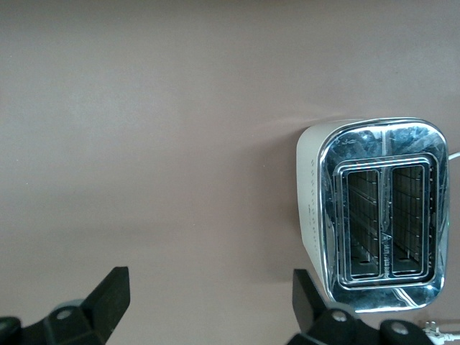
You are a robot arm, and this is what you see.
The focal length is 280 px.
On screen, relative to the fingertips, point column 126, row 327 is lower.
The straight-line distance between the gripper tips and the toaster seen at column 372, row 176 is 25.9 centimeters.
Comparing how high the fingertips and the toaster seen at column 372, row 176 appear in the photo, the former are lower.
